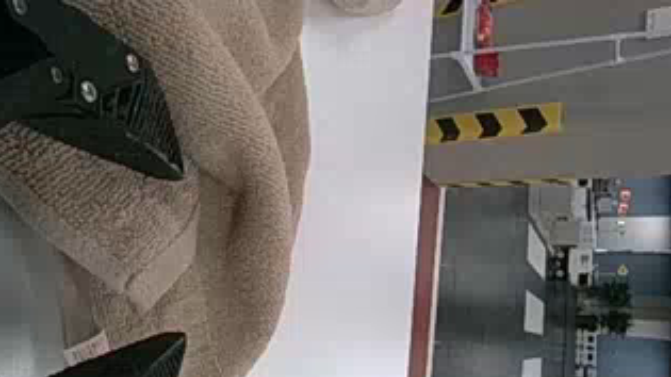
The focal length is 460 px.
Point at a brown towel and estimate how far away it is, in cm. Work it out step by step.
Position in the image: (177, 248)
Edge pixels: (26, 220), (297, 220)
Size in pixels = 297 - 26 = 271 px
Actual size ≈ 11.0 cm
Depth = focal length * actual size / size in pixels = 460 * 11.0 / 271 = 18.7 cm
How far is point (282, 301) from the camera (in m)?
0.240
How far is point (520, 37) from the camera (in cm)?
206.3
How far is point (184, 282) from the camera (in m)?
0.219
